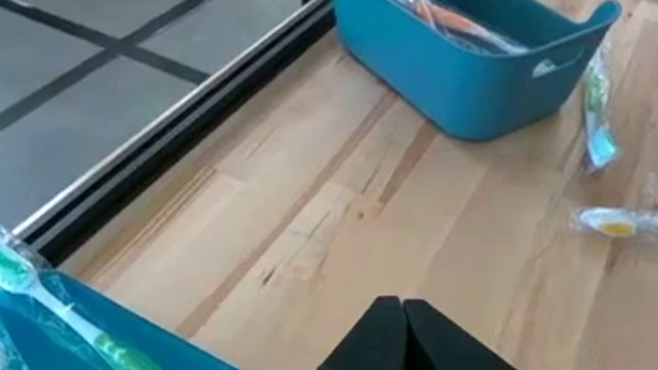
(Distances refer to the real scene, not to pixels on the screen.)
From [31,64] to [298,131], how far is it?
195.1cm

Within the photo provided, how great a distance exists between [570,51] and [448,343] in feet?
1.172

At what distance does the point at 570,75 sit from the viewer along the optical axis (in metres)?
0.413

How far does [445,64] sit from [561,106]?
0.118 meters

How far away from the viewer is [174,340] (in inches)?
9.23

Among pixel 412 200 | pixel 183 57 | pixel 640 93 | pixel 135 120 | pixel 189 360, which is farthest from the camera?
pixel 183 57

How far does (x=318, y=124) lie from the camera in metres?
0.436

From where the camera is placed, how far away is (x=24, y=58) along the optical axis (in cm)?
209.8

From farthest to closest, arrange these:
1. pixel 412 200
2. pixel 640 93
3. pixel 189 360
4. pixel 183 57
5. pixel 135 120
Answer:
pixel 183 57 → pixel 135 120 → pixel 640 93 → pixel 412 200 → pixel 189 360

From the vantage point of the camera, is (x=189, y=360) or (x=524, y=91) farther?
(x=524, y=91)

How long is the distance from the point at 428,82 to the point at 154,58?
185.2cm

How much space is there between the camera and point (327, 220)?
0.367m

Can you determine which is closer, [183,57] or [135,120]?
[135,120]

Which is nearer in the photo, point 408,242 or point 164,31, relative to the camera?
point 408,242

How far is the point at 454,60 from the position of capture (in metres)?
0.379

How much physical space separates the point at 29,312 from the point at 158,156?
175 millimetres

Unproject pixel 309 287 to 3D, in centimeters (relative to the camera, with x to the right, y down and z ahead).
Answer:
(-1.1, 5.8, 32.8)

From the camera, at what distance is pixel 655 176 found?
1.309 ft

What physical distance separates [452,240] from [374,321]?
272mm

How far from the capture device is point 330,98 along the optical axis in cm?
46.0

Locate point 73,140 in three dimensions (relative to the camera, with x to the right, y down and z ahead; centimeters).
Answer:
(-75.2, -12.8, 176.6)

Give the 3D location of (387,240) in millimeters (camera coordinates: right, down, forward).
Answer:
(35, 34, 354)

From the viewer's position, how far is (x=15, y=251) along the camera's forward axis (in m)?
0.244
